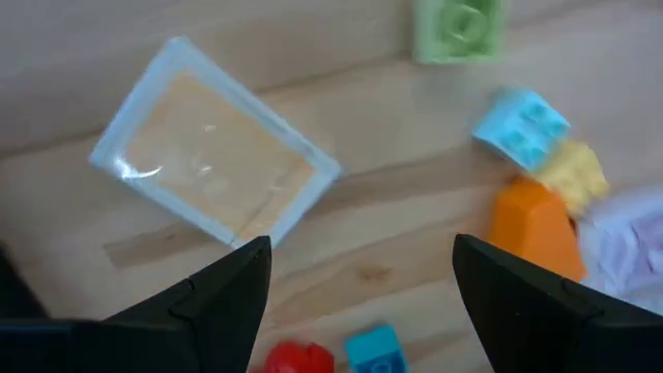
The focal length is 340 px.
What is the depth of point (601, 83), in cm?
18.7
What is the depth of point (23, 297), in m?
0.176
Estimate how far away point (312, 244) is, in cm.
19.5
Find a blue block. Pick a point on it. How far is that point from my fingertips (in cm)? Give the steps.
Where the fingertips would meet: at (365, 248), depth ~ 11.0 cm
Blue block: at (374, 350), depth ~ 20.6 cm
Forward = object depth - fingertip depth = 20.6 - 11.0 = 9.6 cm
Right of the fingertips ~ 1.5 cm
Down from the fingertips ~ 8.0 cm
Total distance = sqrt(forward**2 + right**2 + down**2) = sqrt(9.6**2 + 1.5**2 + 8.0**2) = 12.6 cm
